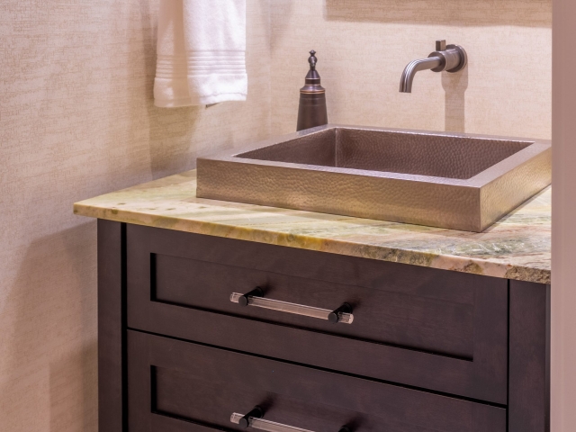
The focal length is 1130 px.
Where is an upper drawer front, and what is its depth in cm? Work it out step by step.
Position in the image: (376, 292)
Endpoints: (128, 271), (506, 344)
Span in the image = √((506 - 128)² + (344 - 271)²) = 385 px
True span ≈ 52.9 cm
Distance from the camera = focal length · true span / span in the image = 1130 · 52.9 / 385 = 155.3 cm
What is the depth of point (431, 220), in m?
1.558
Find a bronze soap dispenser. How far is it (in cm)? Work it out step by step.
Position in the image: (312, 99)
Endpoints: (310, 127), (314, 50)
Span in the image = √((314 - 310)² + (127 - 50)²) = 77 px
True span ≈ 14.0 cm
Distance from the camera = focal length · true span / span in the image = 1130 · 14.0 / 77 = 205.5 cm
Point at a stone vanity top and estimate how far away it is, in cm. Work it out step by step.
Position in the image: (340, 231)
Endpoints: (77, 202), (549, 253)
Span in the image = √((549 - 77)² + (253 - 202)²) = 475 px
True span ≈ 65.0 cm
Distance from the camera = focal length · true span / span in the image = 1130 · 65.0 / 475 = 154.6 cm
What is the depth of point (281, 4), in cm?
218.5
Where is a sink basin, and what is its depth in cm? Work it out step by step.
Position in the image: (383, 174)
Endpoints: (200, 171), (551, 176)
Span in the image = √((551 - 200)² + (176 - 171)²) = 351 px
True span ≈ 52.4 cm
Distance from the camera = focal length · true span / span in the image = 1130 · 52.4 / 351 = 168.7 cm
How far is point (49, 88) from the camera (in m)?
1.706
